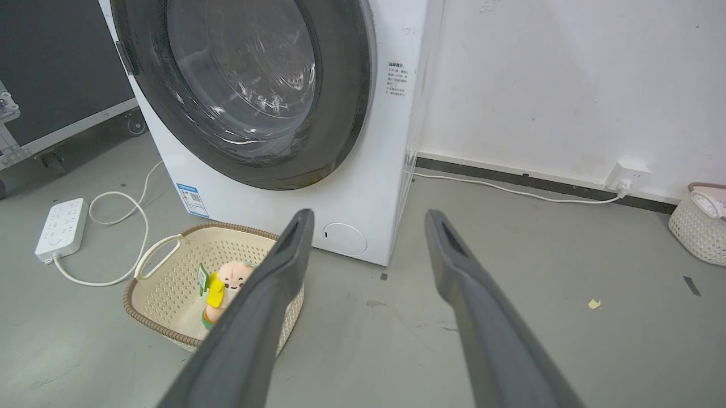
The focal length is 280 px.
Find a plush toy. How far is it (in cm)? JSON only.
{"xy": [228, 279], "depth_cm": 50.9}
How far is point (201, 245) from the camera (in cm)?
61.9
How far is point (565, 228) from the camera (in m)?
0.85
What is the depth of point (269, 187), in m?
0.57
